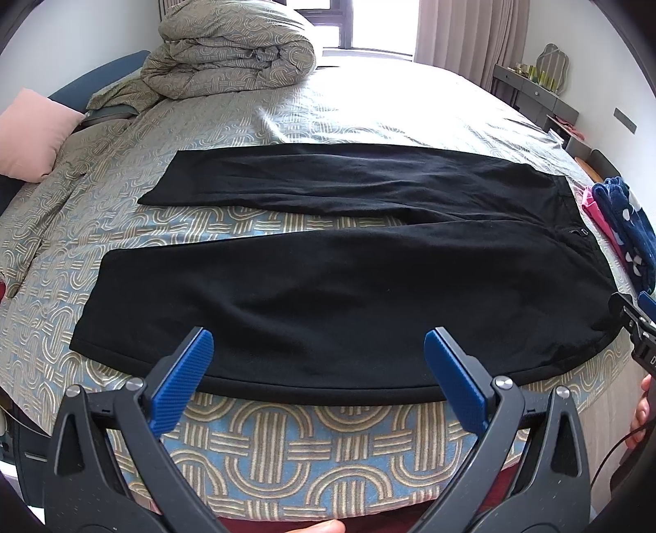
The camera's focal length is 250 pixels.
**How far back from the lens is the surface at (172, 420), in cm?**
6.5 centimeters.

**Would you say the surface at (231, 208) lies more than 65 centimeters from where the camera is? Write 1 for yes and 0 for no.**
0

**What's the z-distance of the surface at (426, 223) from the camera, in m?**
0.270 meters.

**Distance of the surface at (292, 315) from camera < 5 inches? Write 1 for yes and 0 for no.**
0

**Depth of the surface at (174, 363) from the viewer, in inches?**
3.1 inches.

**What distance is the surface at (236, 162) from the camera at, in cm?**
36.3 centimeters.

